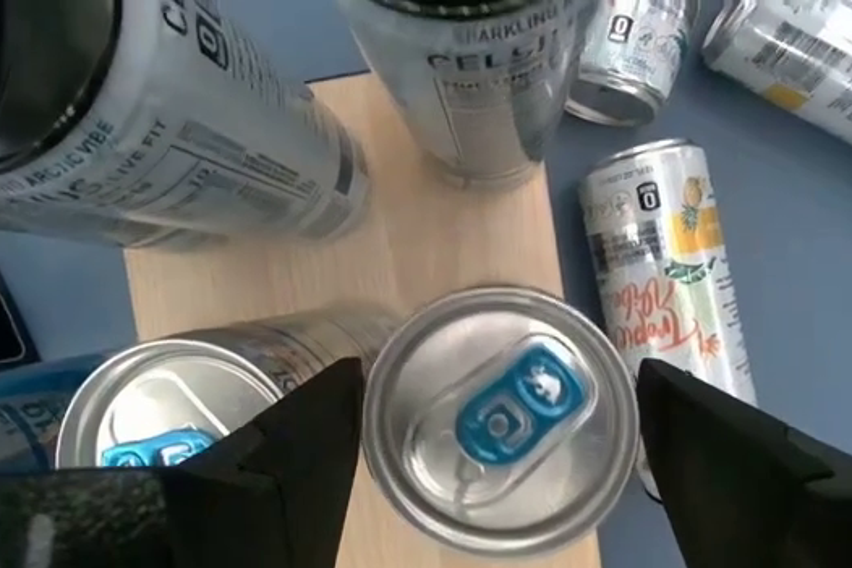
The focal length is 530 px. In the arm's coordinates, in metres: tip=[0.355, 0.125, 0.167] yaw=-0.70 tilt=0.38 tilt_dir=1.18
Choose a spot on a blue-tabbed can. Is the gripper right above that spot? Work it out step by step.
Blue-tabbed can: at (498, 411)
Where the gripper would land: (509, 380)
Offset right in the image ≈ -0.002 m
Offset up in the image ≈ -0.004 m
Image right, in the arm's axes = (cos(yaw), sin(yaw)) = (cos(-0.70), sin(-0.70)) = (0.765, -0.644)
Image up, in the arm's axes = (-sin(yaw), cos(yaw)) = (0.644, 0.765)
Move = offset right × image right + offset up × image up = -0.002 × (0.765, -0.644) + (-0.004) × (0.644, 0.765) = (-0.004, -0.002) m
New position = tip + move = (0.355, 0.125) + (-0.004, -0.002) = (0.351, 0.123) m
Length of the move = √((-0.004)² + (-0.002)²) = 0.004 m
Lined up (within 0.02 m)? 0.004 < 0.02, so yes
